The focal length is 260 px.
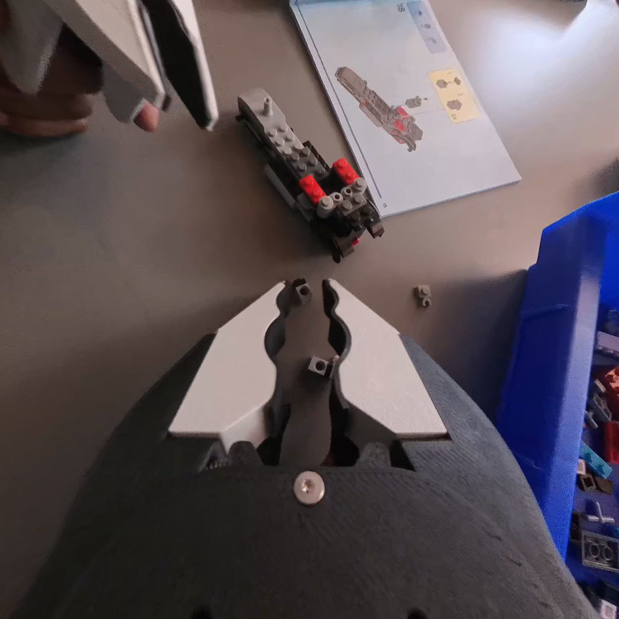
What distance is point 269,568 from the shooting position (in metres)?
0.041

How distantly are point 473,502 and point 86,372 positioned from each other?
0.566 feet

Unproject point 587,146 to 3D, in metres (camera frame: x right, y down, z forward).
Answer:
(0.239, -0.140, 0.223)

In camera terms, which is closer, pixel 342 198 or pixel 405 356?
pixel 405 356

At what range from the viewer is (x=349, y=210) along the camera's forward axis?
143mm

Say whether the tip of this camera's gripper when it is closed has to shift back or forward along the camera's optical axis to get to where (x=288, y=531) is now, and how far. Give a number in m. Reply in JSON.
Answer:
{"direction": "back", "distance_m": 0.108}

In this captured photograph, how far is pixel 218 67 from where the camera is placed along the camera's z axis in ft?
0.620

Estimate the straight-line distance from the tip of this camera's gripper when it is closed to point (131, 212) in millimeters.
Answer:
116

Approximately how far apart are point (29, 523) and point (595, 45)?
0.559 metres

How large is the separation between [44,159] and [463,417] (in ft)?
0.825

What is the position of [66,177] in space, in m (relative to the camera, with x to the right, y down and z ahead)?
(-0.147, -0.080, 0.157)

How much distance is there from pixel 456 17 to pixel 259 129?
232mm

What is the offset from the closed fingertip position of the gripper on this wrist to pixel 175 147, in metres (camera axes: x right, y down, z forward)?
(-0.087, -0.092, 0.018)

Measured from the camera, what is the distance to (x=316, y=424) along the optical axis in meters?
0.147

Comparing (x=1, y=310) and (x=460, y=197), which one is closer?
(x=1, y=310)

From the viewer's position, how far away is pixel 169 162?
16.8cm

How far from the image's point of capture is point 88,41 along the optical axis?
70 millimetres

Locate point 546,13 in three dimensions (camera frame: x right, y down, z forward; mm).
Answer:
(233, -291, 255)

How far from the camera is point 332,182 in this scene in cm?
15.7

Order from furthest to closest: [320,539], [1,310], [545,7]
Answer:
[545,7], [1,310], [320,539]

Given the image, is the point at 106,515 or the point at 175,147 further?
the point at 175,147

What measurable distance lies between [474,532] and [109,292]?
0.181 m

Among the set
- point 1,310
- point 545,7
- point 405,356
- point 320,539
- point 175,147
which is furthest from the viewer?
point 545,7

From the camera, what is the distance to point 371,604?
0.125 ft

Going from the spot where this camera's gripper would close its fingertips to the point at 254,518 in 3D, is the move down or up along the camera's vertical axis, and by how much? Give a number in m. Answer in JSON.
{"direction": "down", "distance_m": 0.052}

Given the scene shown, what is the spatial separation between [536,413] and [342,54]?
0.905ft

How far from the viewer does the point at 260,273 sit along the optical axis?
161mm
